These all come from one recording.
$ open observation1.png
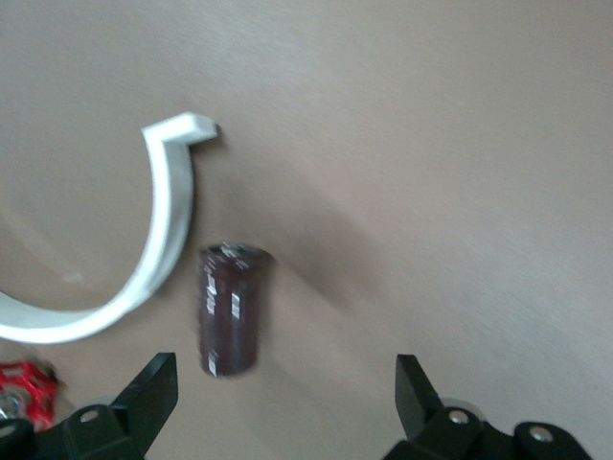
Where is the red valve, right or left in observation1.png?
left
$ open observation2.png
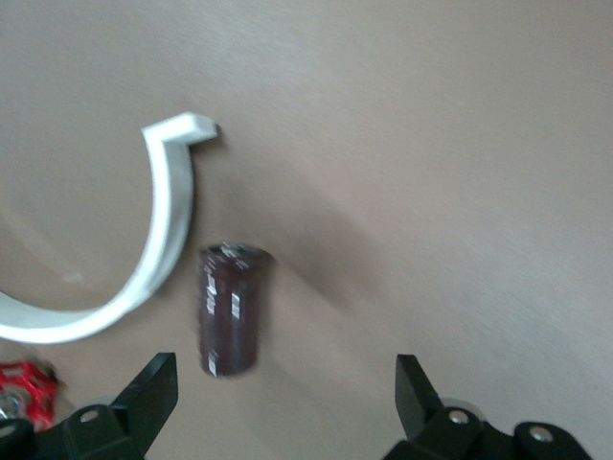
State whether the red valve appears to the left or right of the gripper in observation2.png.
left
